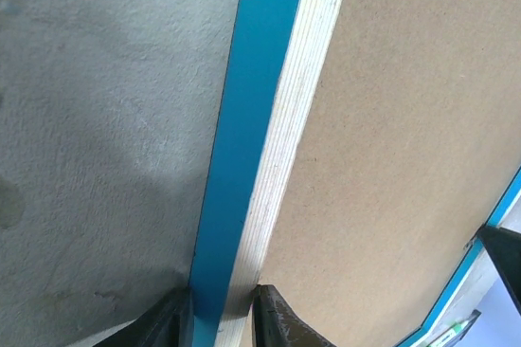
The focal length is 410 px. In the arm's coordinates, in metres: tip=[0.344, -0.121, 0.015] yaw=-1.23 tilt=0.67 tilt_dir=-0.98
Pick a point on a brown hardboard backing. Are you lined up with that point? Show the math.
Brown hardboard backing: pixel (451, 69)
Where the gripper would land, going straight down: (222, 293)
Gap right in the image ≈ 0.136 m
Gap up in the image ≈ 0.052 m
Image right, in the arm's axes = (cos(yaw), sin(yaw)) = (cos(-1.23), sin(-1.23)) = (0.334, -0.942)
Image up, in the arm's axes = (-sin(yaw), cos(yaw)) = (0.942, 0.334)
Move = gap right × image right + gap up × image up = 0.136 × (0.334, -0.942) + 0.052 × (0.942, 0.334) = (0.094, -0.111) m
Goal = tip + move = (0.344, -0.121) + (0.094, -0.111) = (0.438, -0.232) m
Length of the move = √(0.094² + (-0.111)²) = 0.145 m
Lined up (within 0.02 m)? 0.145 ≥ 0.02, so no
